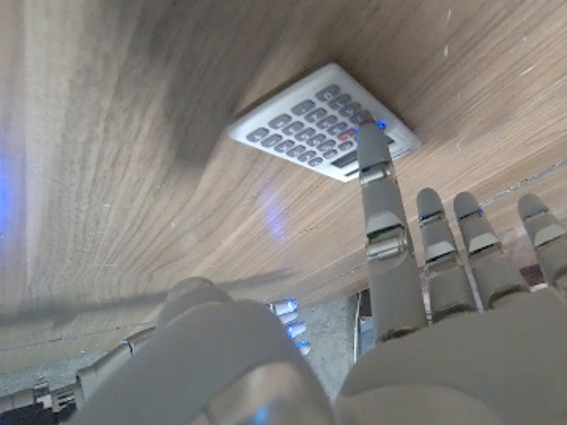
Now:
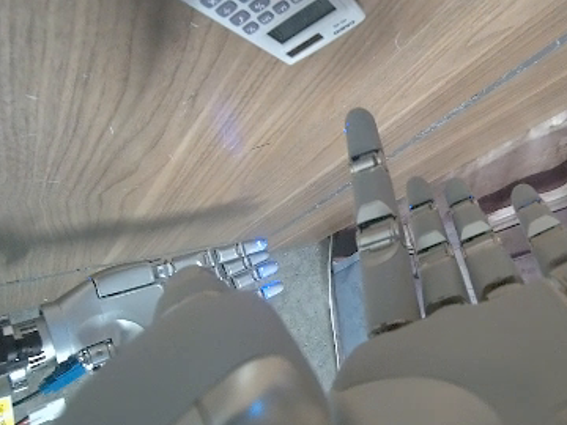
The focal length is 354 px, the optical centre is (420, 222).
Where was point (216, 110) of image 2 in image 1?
[274, 206]
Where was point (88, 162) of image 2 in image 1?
[146, 250]
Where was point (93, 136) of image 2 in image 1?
[155, 230]
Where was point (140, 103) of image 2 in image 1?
[204, 204]
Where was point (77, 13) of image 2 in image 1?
[162, 141]
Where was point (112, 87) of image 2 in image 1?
[181, 193]
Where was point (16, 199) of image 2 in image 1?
[74, 279]
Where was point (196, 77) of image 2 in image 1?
[260, 182]
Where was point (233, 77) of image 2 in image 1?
[296, 180]
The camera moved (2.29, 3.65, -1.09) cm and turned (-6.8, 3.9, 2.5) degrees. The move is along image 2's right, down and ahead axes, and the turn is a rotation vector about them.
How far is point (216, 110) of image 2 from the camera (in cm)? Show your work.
Match in image 1: (274, 206)
Lens distortion: small, but non-square pixels can throw off triangulation
Estimated depth ~ 24.1 cm
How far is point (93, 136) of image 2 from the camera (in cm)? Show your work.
Match in image 1: (155, 230)
Lens distortion: small, but non-square pixels can throw off triangulation
Estimated depth ~ 22.4 cm
